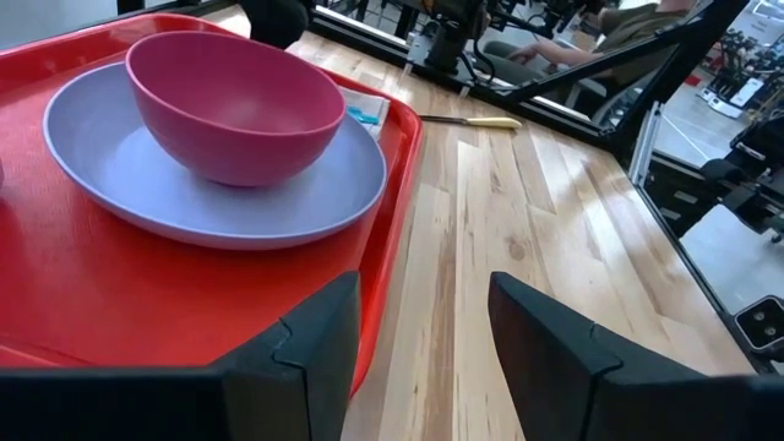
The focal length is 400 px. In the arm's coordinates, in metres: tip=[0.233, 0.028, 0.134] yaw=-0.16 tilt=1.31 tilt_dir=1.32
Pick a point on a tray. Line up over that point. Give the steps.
Tray: at (120, 298)
Going straight down, the gripper lands: below the picture
Offset right in the picture ~ -0.133 m
Offset up in the picture ~ 0.078 m
Picture right, in the arm's axes = (cos(yaw), sin(yaw)) = (cos(-0.16), sin(-0.16)) = (0.987, -0.159)
Picture up, in the arm's axes = (-sin(yaw), cos(yaw)) = (0.159, 0.987)
Move = offset right * picture right + offset up * picture up = -0.133 * (0.987, -0.159) + 0.078 * (0.159, 0.987) = (-0.119, 0.098) m
New position = tip + move = (0.233, 0.028) + (-0.119, 0.098) = (0.114, 0.126) m
Distance to move = sqrt((-0.119)**2 + 0.098**2) = 0.154 m
Lined up to begin with (within 0.02 m)? 0.154 >= 0.02, so no
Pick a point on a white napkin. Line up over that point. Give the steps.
White napkin: at (371, 103)
Going straight down, the gripper lands: below the picture
Offset right in the picture ~ -0.012 m
Offset up in the picture ~ 0.424 m
Picture right, in the arm's axes = (cos(yaw), sin(yaw)) = (cos(-0.16), sin(-0.16)) = (0.987, -0.159)
Picture up, in the arm's axes = (-sin(yaw), cos(yaw)) = (0.159, 0.987)
Move = offset right * picture right + offset up * picture up = -0.012 * (0.987, -0.159) + 0.424 * (0.159, 0.987) = (0.056, 0.420) m
New position = tip + move = (0.233, 0.028) + (0.056, 0.420) = (0.289, 0.448) m
Distance to move = sqrt(0.056**2 + 0.420**2) = 0.424 m
Lined up to begin with (within 0.02 m)? 0.424 >= 0.02, so no
